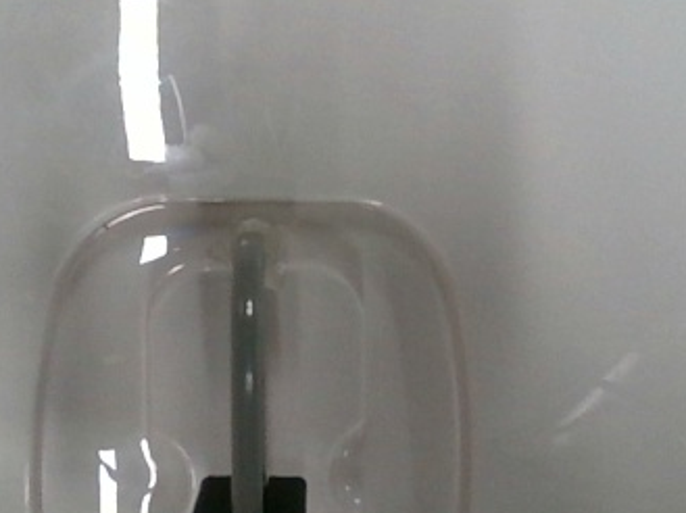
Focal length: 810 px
Query: Could you estimate how far pixel <353, 455> is from the camera? [cm] No need to be exact. Say it as you would aloud.
Result: Twenty centimetres
Query: Guess how far pixel <449, 84> is from the lens. [cm] No need to be exact. Say it as you would aloud.
Result: Nineteen centimetres
Query: camera to pixel <553, 505> distance pls
[cm] No need to be exact. Say it as you would aloud.
Result: Twenty centimetres
Query: What's the 3D distance pixel <44, 228> to pixel <353, 455>? [cm] No need to be exact. Say it as you would aloud.
Result: Nine centimetres
Query: Based on this photo, what's the distance between pixel <526, 238> and pixel <553, 505>? [cm] No need to be exact. Say it as you would aloud.
Result: Seven centimetres
Query: how far away is pixel <370, 255> from the camera in this shot
[cm] No need to be exact. Say it as you would aloud.
Result: Twenty centimetres
Query: Find the distance between pixel <374, 17> and the camera. [cm] No need to be exact. Say it as you would aloud.
Result: Nineteen centimetres
